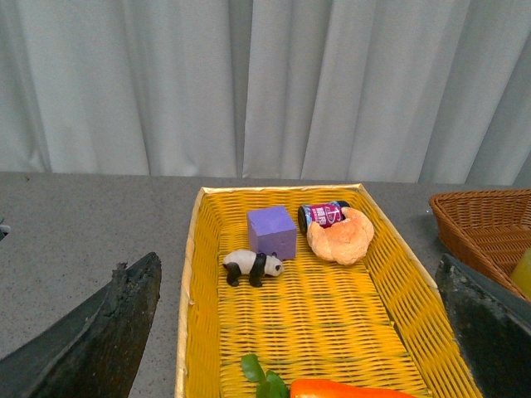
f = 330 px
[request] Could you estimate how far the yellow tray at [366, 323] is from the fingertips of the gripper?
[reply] 34.5 cm.
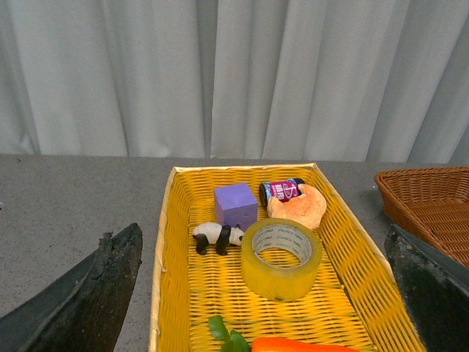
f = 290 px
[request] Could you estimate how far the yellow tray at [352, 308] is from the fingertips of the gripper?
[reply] 34.3 cm.
